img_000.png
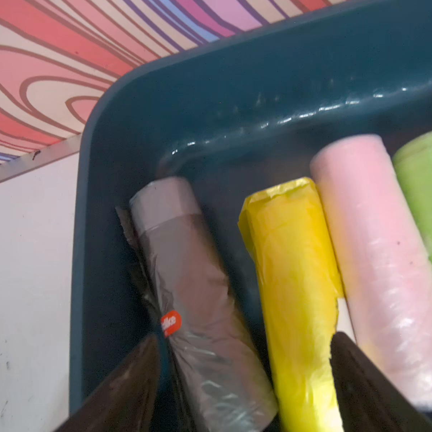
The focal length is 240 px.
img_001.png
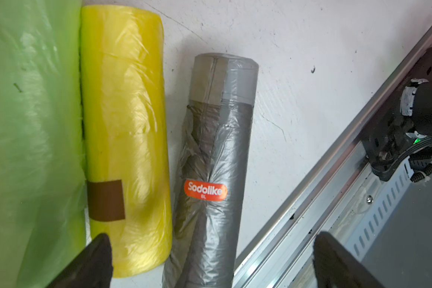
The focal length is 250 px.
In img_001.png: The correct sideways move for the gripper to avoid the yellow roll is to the right.
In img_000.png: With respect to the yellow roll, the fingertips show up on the left side of the frame.
